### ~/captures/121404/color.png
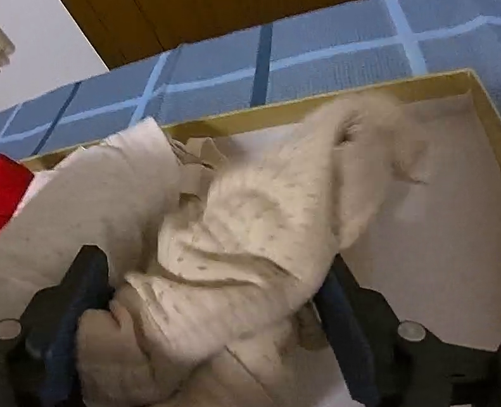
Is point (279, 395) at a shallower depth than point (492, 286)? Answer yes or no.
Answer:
Yes.
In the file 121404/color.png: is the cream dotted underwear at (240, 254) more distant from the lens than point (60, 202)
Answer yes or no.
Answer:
No.
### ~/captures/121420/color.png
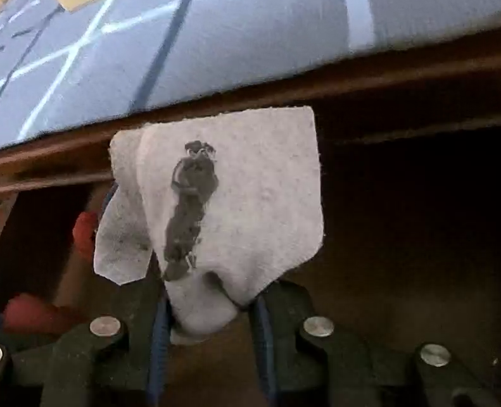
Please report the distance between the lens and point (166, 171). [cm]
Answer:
About 9.2 cm.
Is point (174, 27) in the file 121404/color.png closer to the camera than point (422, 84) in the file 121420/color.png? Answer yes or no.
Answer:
No.
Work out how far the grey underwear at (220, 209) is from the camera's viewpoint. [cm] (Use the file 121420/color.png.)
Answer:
About 9.2 cm.
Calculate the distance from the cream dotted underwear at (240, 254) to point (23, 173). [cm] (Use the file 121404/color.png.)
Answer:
About 18.2 cm.
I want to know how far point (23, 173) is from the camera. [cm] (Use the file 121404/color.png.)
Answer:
About 21.7 cm.
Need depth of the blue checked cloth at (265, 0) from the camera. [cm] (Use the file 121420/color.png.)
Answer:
About 17.9 cm.
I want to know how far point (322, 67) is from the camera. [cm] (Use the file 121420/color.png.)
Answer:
About 13.9 cm.
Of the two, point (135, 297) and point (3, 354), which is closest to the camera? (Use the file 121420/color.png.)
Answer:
Point (3, 354).
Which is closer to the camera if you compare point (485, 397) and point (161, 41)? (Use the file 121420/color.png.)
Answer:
Point (485, 397).
